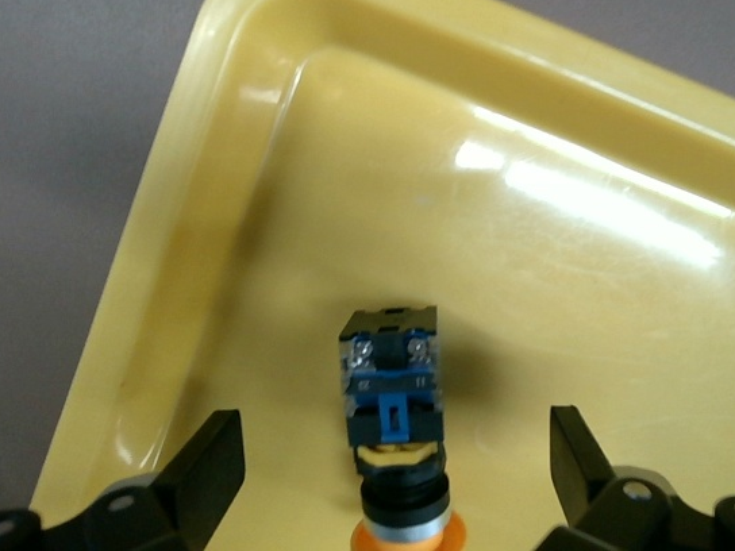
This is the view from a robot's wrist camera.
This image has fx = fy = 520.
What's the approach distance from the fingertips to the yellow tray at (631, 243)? About 2.4 cm.
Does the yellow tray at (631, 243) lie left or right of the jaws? Right.
